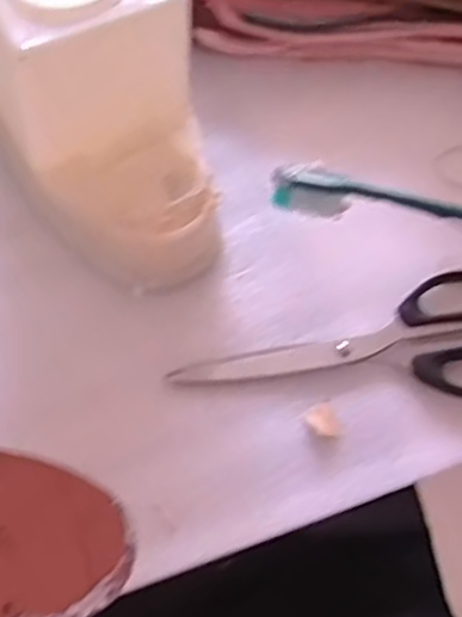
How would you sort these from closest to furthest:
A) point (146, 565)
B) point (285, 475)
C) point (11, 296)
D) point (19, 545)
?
point (19, 545) → point (146, 565) → point (285, 475) → point (11, 296)

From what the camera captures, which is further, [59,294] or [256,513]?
[59,294]

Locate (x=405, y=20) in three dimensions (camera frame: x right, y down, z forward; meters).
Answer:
(0.112, -0.185, 0.522)

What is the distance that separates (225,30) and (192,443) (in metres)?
0.285

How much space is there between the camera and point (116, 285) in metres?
0.433

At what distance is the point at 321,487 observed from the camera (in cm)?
38.4

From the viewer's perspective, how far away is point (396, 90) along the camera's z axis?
0.551 metres

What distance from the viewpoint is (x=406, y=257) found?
0.455 m

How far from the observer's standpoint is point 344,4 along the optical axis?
1.701 feet

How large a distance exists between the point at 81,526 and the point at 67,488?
0.064ft

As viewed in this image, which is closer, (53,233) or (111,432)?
(111,432)

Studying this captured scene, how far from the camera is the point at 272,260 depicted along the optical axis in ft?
1.488

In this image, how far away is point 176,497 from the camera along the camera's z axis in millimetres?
371

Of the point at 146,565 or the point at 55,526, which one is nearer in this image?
the point at 55,526

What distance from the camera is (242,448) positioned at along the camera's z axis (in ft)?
1.281

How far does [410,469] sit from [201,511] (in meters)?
0.115

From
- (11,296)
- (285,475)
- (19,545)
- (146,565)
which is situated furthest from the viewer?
(11,296)

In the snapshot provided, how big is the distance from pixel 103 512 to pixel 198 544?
0.071 meters

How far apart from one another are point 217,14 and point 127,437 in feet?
0.960

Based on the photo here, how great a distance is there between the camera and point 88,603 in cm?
31.0

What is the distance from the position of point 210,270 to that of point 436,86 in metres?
0.220

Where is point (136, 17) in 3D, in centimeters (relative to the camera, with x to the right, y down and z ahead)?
(-4.8, -14.4, 39.1)

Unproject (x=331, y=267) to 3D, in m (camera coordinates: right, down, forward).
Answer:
(0.058, -0.022, 0.450)
